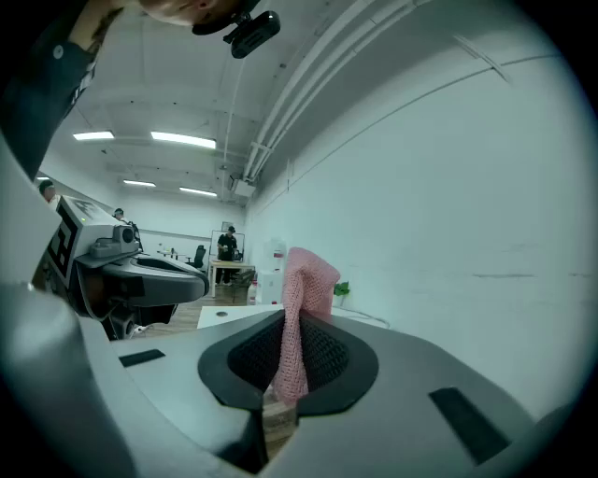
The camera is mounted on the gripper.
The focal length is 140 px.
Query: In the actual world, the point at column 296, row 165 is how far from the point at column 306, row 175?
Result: 1.2 ft.
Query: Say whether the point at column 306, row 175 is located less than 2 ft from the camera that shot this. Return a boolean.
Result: False
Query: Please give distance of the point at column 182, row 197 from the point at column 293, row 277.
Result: 20.4 ft.
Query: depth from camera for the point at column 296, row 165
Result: 6.1 ft.
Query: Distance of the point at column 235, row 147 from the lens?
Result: 8.8 ft.
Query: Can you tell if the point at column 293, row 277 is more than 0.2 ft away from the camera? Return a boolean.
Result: True
